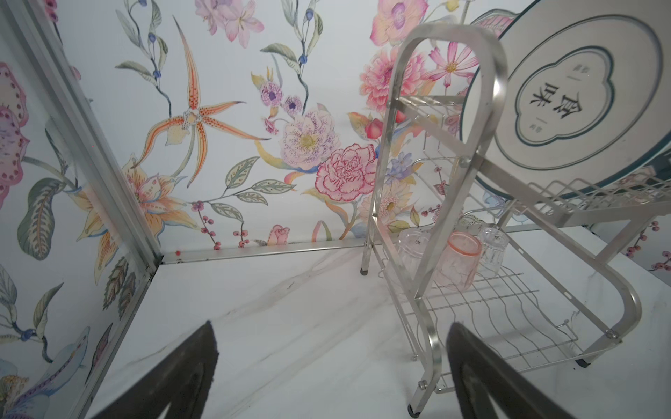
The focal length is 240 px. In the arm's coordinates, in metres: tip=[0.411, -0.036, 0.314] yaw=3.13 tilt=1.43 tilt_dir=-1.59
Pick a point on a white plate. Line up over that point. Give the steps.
White plate: pixel (585, 123)
Going straight down, the gripper lands: below the image
Offset right in the image ≈ 0.234 m
Offset up in the image ≈ 0.164 m
Image right, in the arm's axes = (cos(yaw), sin(yaw)) = (cos(3.13), sin(3.13)) = (-1.000, 0.012)
Image up, in the arm's axes = (-sin(yaw), cos(yaw)) = (-0.012, -1.000)
Move = offset right × image right + offset up × image up = 0.234 × (-1.000, 0.012) + 0.164 × (-0.012, -1.000) = (-0.236, -0.161) m
Goal = tip + move = (0.411, -0.036) + (-0.236, -0.161) = (0.175, -0.197) m
Distance to move = √((-0.236)² + (-0.161)²) = 0.286 m
Lined up before moving (within 0.02 m)? 0.286 ≥ 0.02, so no
